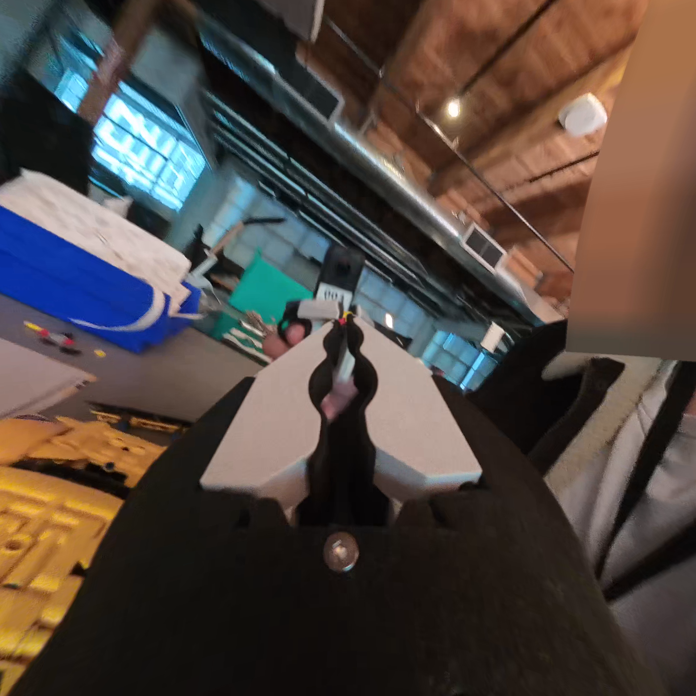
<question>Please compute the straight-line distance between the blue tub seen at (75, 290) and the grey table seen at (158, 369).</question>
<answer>14.2 centimetres</answer>
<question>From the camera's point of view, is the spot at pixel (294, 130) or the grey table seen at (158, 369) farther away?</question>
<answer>the spot at pixel (294, 130)</answer>
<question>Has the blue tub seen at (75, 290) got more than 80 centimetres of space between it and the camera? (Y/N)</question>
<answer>N</answer>
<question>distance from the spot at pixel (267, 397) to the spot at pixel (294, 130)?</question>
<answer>590.8 centimetres</answer>
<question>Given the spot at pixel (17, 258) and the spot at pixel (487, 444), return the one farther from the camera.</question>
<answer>the spot at pixel (17, 258)</answer>
